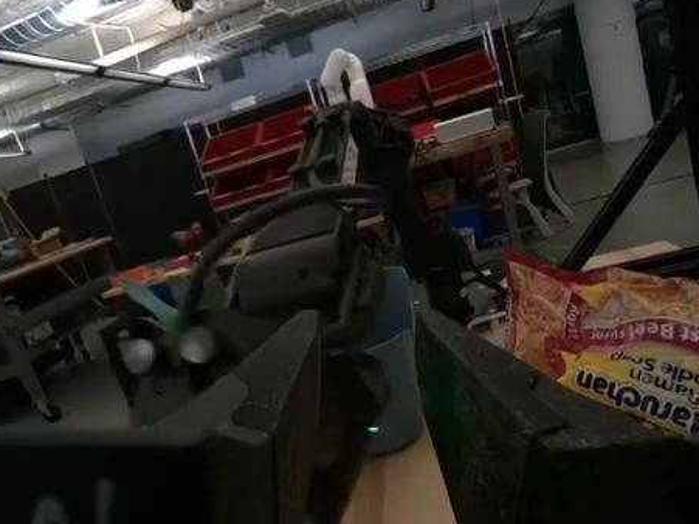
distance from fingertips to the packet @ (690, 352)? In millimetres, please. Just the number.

279

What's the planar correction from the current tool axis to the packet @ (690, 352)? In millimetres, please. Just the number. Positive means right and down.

[203, 103]

